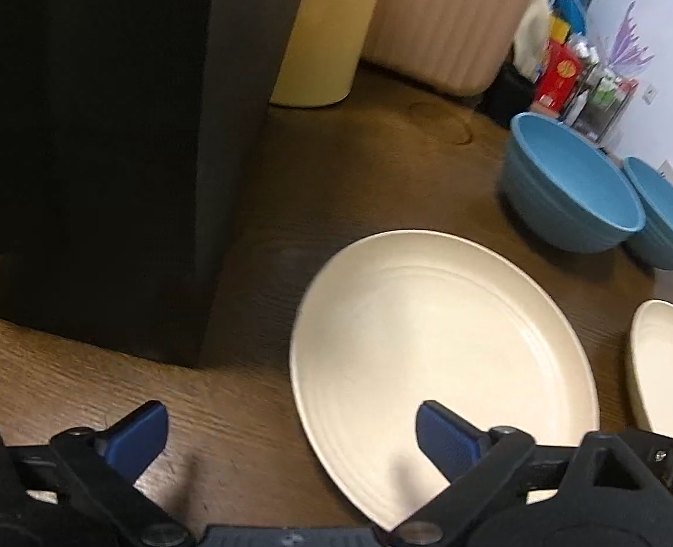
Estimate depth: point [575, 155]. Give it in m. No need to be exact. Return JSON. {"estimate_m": 0.40}
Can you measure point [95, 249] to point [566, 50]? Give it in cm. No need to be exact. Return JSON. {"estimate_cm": 209}
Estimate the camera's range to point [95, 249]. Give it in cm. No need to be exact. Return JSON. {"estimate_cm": 15}
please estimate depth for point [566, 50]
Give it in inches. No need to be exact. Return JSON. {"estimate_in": 63}
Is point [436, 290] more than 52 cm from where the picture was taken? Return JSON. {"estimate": false}
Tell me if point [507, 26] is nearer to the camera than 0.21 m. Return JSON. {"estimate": false}
